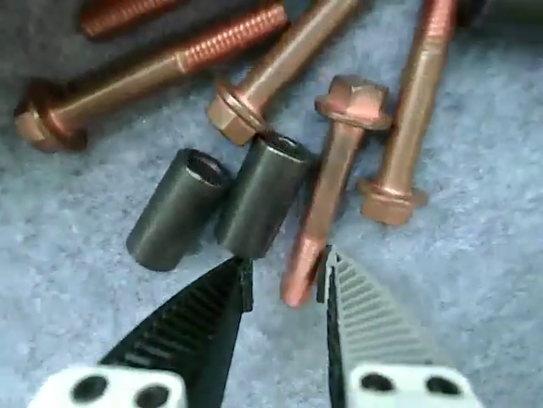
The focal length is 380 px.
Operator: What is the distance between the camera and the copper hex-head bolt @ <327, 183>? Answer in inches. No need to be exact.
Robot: 4 inches
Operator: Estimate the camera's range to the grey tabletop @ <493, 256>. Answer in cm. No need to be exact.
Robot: 13 centimeters
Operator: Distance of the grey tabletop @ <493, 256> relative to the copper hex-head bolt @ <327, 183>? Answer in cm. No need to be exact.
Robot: 6 centimeters
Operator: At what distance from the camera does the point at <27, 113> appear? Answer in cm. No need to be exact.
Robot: 10 centimeters
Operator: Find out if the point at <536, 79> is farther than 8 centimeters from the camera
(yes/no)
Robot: yes
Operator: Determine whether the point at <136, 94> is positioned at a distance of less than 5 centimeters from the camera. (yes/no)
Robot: no
